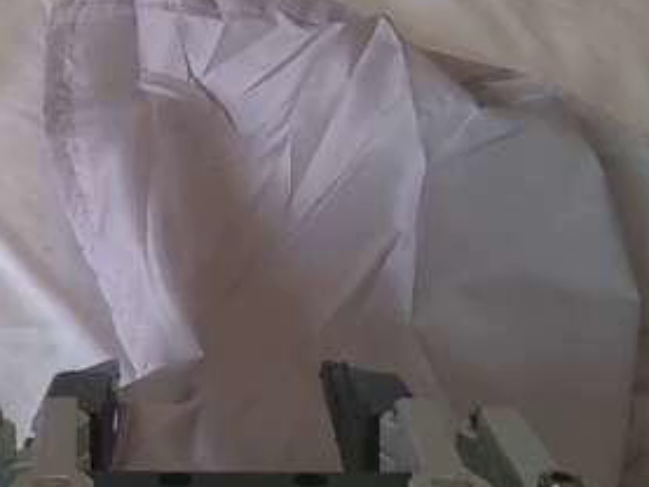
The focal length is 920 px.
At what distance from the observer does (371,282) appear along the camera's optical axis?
0.964 feet

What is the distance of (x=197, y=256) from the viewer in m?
0.260

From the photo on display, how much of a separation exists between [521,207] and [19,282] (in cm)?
16.6

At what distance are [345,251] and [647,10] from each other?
40.9cm

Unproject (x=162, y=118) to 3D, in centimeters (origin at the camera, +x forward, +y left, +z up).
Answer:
(30.1, 5.4, 4.2)

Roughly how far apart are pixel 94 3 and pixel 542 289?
0.602ft

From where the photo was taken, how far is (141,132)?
285mm

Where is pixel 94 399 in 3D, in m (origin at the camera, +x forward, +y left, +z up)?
(0.168, 0.043, -0.029)

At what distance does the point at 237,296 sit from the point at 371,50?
107 mm

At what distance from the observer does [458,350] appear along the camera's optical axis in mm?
287

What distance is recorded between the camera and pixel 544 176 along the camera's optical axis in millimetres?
325

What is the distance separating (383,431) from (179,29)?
19.6 centimetres

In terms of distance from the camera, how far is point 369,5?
1.576 feet

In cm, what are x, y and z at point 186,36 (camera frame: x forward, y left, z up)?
(32.1, 4.9, 7.4)

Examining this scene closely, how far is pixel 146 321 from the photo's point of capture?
0.780ft

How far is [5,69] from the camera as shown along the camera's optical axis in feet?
1.019

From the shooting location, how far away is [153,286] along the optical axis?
0.790 feet

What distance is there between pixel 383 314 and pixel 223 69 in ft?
0.340
